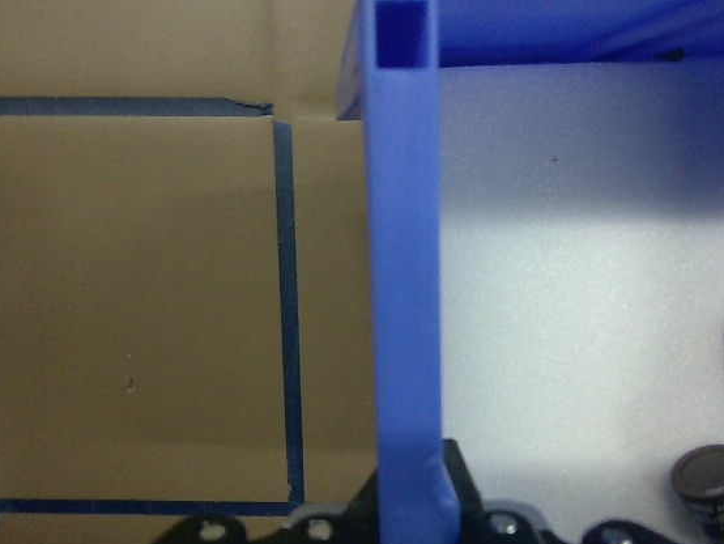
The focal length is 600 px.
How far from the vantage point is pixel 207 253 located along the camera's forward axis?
34.3 cm

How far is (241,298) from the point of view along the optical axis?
13.70 inches

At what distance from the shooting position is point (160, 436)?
0.368m

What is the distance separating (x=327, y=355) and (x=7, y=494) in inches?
8.73

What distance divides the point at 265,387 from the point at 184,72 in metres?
0.182

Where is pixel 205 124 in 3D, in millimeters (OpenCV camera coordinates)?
(-85, -80, 329)

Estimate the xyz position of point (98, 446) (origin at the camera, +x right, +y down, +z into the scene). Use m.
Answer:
(-0.159, 0.106, 0.372)

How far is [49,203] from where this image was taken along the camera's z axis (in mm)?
342

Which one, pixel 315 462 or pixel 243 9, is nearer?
pixel 243 9

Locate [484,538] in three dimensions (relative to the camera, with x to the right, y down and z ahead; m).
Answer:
(0.023, 0.050, 0.114)

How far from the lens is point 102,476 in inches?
14.80

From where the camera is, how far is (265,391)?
35.9 centimetres

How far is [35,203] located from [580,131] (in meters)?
0.292

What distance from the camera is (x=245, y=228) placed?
0.339m

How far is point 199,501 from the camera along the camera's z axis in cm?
37.7

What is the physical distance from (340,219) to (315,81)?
0.075 m

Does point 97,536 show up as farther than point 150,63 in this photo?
Yes

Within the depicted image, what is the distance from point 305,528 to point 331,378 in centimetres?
24.1

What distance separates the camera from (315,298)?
13.64 inches

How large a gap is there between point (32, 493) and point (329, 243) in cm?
24.5
